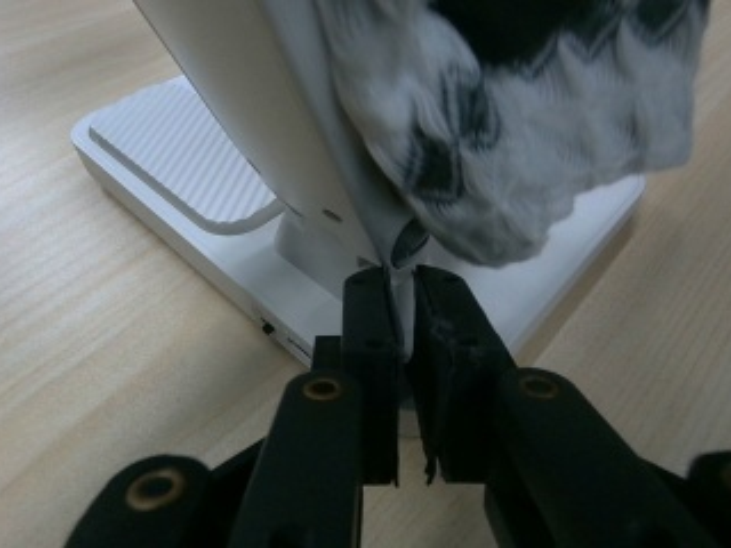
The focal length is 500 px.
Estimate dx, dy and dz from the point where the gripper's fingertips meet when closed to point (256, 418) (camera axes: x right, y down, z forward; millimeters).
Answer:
(-36, 29, 10)

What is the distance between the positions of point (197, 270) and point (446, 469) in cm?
10.6

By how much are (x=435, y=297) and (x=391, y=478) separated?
31 mm

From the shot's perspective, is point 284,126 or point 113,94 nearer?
point 284,126

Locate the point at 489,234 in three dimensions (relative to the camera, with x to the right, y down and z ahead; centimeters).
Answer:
(1.9, -0.6, 7.7)

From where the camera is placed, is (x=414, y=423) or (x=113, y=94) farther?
(x=113, y=94)

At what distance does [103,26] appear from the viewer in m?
0.278

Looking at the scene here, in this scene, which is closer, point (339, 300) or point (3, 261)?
point (339, 300)

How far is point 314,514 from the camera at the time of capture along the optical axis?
0.161 ft

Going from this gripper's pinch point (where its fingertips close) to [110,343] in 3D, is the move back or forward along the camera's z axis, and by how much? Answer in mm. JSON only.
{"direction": "forward", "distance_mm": 27}

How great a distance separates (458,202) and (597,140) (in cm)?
2.6

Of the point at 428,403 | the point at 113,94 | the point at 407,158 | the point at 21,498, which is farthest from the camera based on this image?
the point at 113,94

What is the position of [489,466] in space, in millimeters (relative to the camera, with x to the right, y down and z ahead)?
(19, 30, 77)

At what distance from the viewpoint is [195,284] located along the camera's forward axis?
0.500 ft

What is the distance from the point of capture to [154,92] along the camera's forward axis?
0.610 ft

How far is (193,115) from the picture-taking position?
0.175 m

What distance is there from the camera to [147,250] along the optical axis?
16.3 cm

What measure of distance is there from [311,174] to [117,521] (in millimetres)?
51

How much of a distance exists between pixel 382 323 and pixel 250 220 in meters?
0.073

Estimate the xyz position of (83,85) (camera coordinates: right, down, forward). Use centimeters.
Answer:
(-13.5, -9.0, 23.5)

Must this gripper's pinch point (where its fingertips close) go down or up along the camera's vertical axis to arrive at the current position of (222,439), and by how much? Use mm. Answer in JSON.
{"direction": "down", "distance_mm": 33}

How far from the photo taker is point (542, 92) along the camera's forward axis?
73mm

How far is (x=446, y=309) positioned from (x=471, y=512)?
5.3cm

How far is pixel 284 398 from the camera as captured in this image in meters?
0.067

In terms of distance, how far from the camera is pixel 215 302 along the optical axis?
0.485 feet

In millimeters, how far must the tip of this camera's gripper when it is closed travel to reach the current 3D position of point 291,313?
27

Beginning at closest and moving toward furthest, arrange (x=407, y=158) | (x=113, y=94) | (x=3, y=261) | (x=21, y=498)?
(x=407, y=158), (x=21, y=498), (x=3, y=261), (x=113, y=94)
